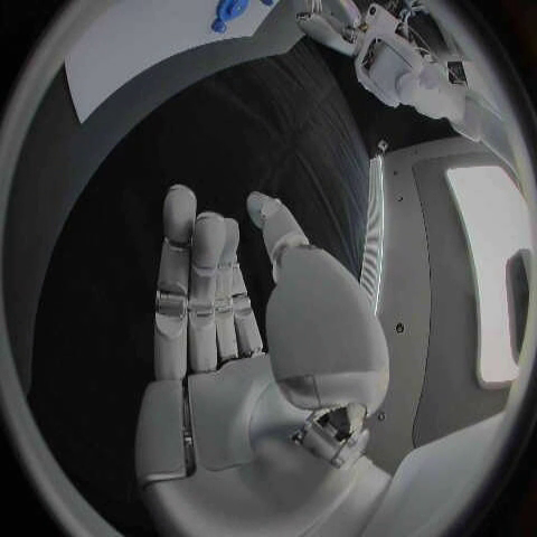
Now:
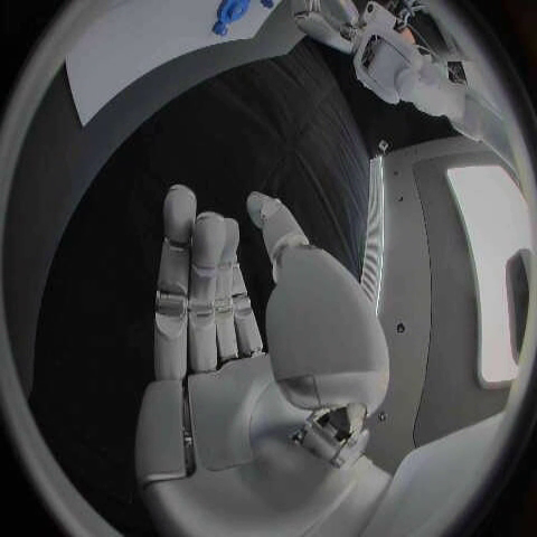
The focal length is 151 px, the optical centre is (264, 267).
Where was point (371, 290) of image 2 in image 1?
[371, 290]
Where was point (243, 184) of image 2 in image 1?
[242, 183]
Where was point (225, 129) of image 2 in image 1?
[225, 128]
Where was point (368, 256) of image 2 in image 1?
[367, 256]
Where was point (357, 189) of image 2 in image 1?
[357, 189]
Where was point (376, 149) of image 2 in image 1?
[376, 149]
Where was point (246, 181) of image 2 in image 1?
[246, 181]
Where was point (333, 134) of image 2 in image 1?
[333, 134]
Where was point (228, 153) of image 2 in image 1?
[228, 153]
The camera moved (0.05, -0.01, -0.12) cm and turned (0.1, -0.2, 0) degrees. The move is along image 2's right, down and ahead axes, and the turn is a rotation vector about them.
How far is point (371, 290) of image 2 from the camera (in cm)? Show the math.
Same point in image 1: (371, 290)
Lens distortion: too large to triangulate
Depth by eye ≈ 119.6 cm
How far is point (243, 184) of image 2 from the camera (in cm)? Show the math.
Same point in image 1: (242, 183)
Lens distortion: too large to triangulate
Depth by eye ≈ 62.5 cm
